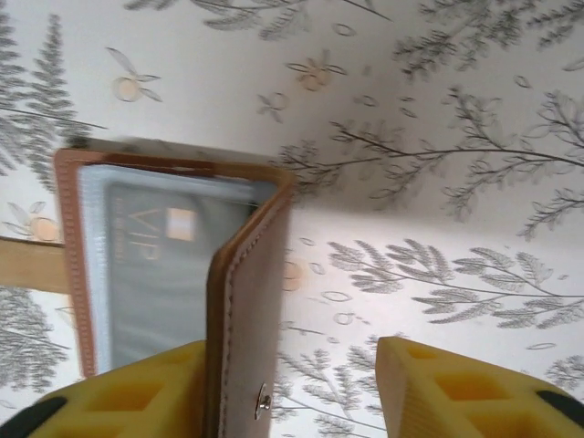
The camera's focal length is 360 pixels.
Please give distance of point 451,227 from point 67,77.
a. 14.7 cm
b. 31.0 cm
a
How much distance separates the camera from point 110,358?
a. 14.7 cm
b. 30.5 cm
a
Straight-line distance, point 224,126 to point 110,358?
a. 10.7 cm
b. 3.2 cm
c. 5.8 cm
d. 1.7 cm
a
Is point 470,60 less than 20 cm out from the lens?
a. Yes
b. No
a
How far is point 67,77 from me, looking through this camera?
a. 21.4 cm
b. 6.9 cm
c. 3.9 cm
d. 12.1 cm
d
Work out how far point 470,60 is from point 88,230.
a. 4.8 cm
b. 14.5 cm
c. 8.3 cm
b
